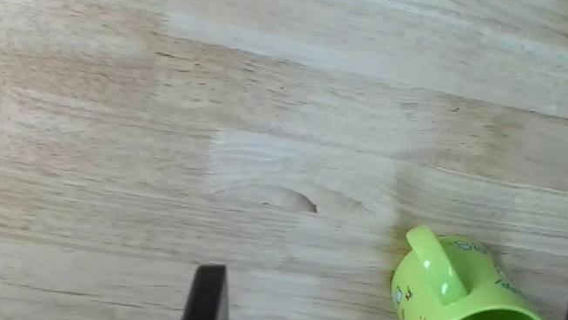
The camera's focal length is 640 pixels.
<question>From where this photo was taken, how far away is pixel (536, 130), in meters? Answer in a sentence.</question>
<answer>Pixel (536, 130) is at a depth of 0.445 meters.</answer>
<question>What's the distance from my viewpoint to pixel (6, 304), in meters? Answer in a sentence.</question>
<answer>In this image, the depth of pixel (6, 304) is roughly 0.465 meters.</answer>
<question>Checking: how far is pixel (487, 119) from my camera right now, in meters? Answer in a sentence.</question>
<answer>The depth at pixel (487, 119) is 0.440 meters.</answer>
<question>how far apart pixel (310, 248) and pixel (536, 130)
Use meters. Answer in a sentence.</question>
<answer>The actual distance between pixel (310, 248) and pixel (536, 130) is close to 0.178 meters.</answer>
<question>Check whether the distance from the camera to pixel (492, 247) is below 0.3 meters.</question>
<answer>No.</answer>
<question>Let me know whether pixel (165, 84) is farther from the camera than 0.2 meters.</question>
<answer>Yes.</answer>
